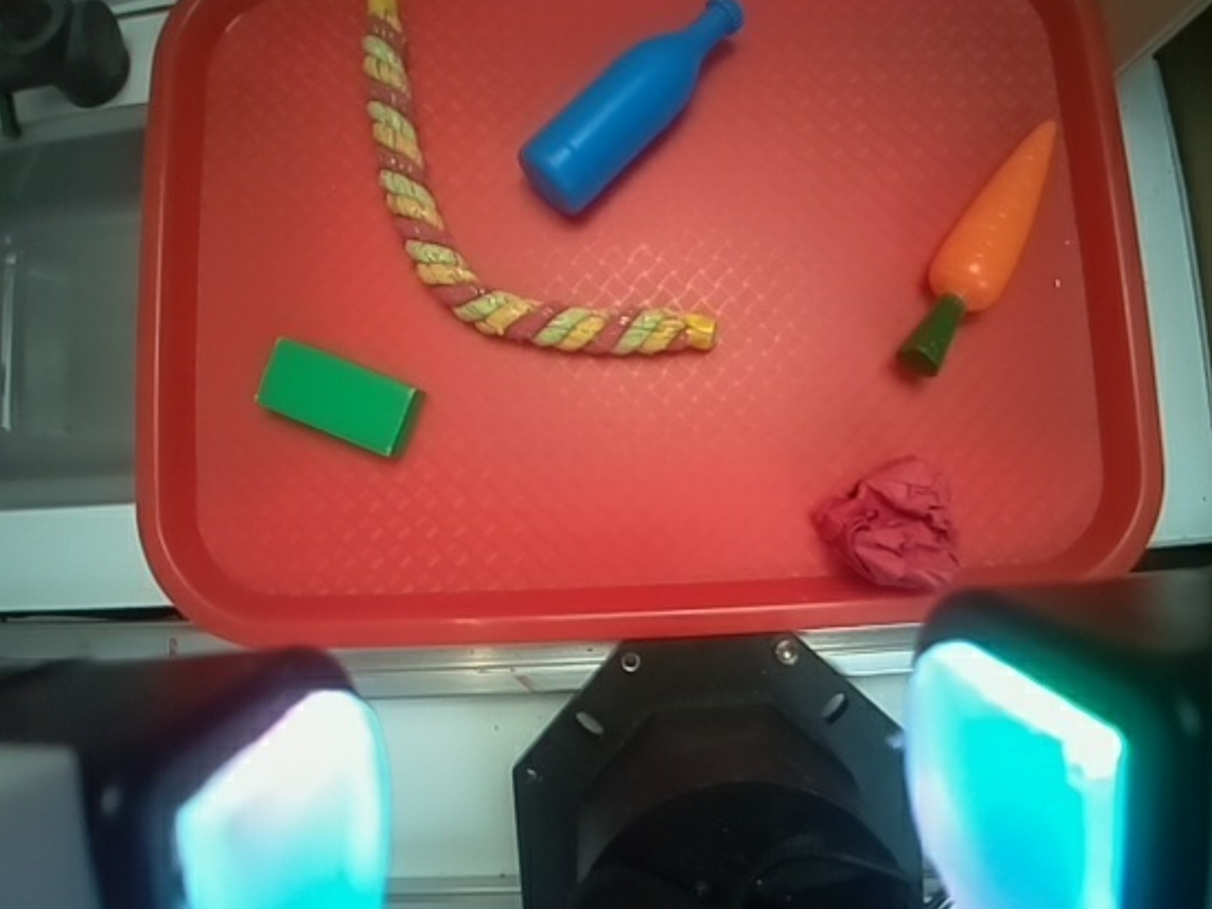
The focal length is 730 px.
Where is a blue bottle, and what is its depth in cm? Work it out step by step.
Position in the image: (627, 104)
Edges: (607, 66), (668, 127)
Apparent size = √((668 − 607)² + (127 − 66)²) = 86 px
Physical size ≈ 3.3 cm
Distance = focal length × physical size / apparent size = 730 × 3.3 / 86 = 28.0 cm
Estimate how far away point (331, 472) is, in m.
0.288
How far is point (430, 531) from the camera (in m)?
0.286
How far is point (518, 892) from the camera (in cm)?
28.2
